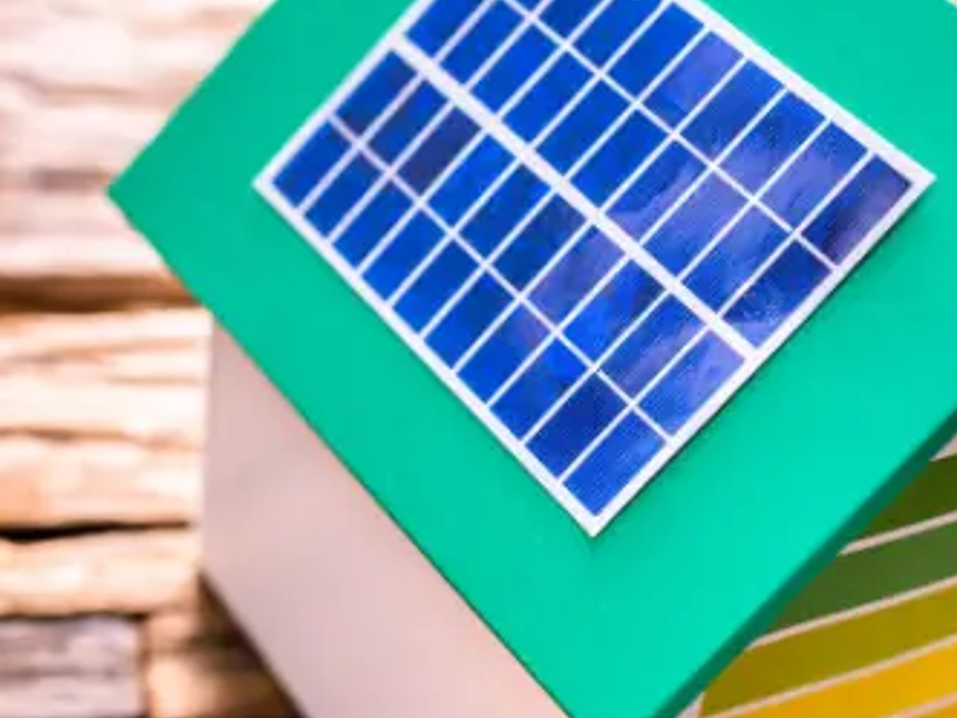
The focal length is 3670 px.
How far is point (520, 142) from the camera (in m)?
0.451
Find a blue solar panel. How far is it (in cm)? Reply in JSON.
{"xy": [583, 200], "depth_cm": 44.3}
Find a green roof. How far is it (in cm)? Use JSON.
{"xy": [817, 379], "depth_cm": 41.8}
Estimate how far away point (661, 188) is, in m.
0.438
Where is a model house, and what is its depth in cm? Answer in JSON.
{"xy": [699, 390], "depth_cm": 42.4}
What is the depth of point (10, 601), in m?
0.523
